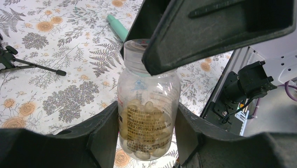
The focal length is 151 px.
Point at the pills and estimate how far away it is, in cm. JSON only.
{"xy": [147, 147], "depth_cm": 11.4}
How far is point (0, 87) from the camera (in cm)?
33.9
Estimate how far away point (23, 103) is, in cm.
33.7
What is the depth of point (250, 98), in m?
0.424
